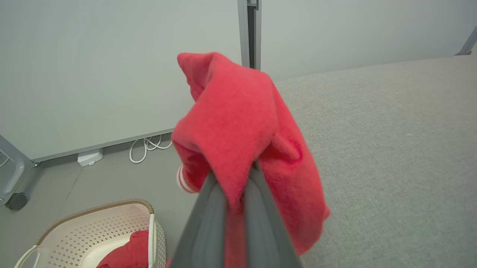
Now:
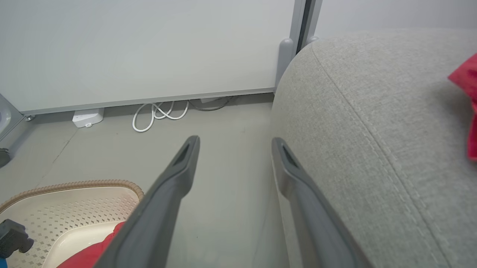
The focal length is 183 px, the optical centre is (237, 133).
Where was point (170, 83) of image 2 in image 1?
[157, 121]
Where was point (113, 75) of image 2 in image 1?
[111, 121]
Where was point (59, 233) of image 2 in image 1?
[85, 250]
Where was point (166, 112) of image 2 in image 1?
[156, 144]
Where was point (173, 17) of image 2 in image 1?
[155, 75]
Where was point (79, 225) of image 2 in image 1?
[100, 241]
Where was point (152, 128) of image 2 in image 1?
[147, 158]
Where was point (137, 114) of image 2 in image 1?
[132, 149]
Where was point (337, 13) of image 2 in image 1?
[273, 56]
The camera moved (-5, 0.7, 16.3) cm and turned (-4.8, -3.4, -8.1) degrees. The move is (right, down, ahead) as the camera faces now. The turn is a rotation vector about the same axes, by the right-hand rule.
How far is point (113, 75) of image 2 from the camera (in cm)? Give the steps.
In image 1: (111, 121)
Lens distortion: small
Without the rotation = (111, 121) rotated by (4.8, 3.4, 8.1) degrees = (129, 90)
Disparity in x = 129 - 113 = 16 px
Pixels from centre = 129 - 237 = -108 px
Depth = (focal length · move right - pixels from centre · move ahead) / disparity = (183 · (-5) - (-108) · 16.3) / 16 = (-915 - (-1760.4)) / 16 = 845.4 / 16 = 52.8 cm
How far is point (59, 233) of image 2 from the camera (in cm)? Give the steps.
In image 1: (85, 250)
Lens distortion: too large to triangulate
Depth ≈ 37.1 cm
